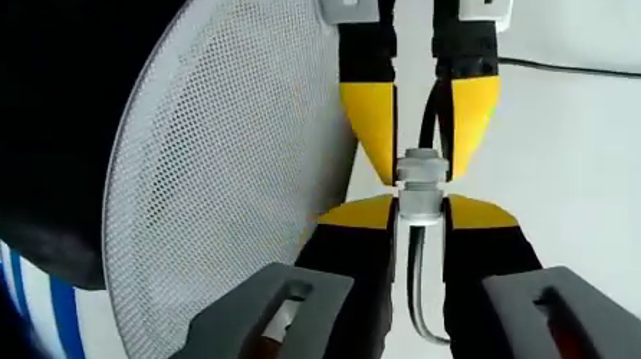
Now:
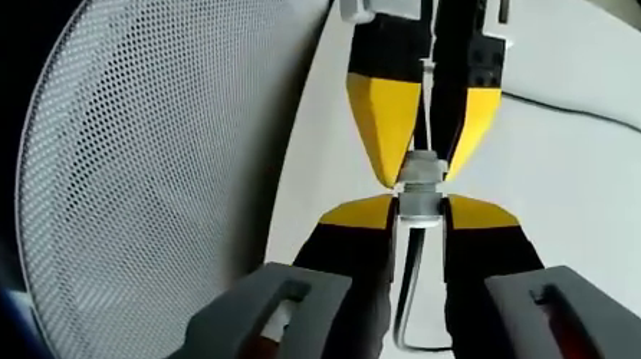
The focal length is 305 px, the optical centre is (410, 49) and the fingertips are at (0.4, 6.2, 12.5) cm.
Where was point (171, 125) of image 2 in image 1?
[243, 140]
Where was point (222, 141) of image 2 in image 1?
[293, 148]
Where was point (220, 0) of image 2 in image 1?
[276, 25]
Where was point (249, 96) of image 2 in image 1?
[316, 106]
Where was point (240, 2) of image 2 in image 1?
[294, 23]
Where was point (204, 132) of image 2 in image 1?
[276, 143]
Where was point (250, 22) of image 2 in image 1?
[306, 39]
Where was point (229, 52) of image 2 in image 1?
[291, 69]
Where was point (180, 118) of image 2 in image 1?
[250, 133]
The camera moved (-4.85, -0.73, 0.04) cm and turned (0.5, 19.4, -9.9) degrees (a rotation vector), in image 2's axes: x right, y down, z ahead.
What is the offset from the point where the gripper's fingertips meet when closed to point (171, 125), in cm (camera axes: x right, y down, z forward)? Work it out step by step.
Same point in image 1: (243, 140)
Lens distortion: too large to triangulate
Estimated depth: about 15.3 cm
Right of the camera: about -16.0 cm
Down from the camera: about 5.1 cm
From the fingertips = (right, down, depth) - fingertips = (-16.0, 5.1, 15.3) - (0.4, 6.2, 12.5) = (-16.4, -1.1, 2.8) cm
Is that point where the fingertips would close? no
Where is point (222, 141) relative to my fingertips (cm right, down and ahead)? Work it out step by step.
Same point in image 1: (293, 148)
Lens distortion: too large to triangulate
Estimated depth: about 19.9 cm
Right of the camera: about -14.8 cm
Down from the camera: about 7.3 cm
From the fingertips = (right, down, depth) - fingertips = (-14.8, 7.3, 19.9) - (0.4, 6.2, 12.5) = (-15.2, 1.1, 7.4) cm
Is that point where the fingertips would close? no
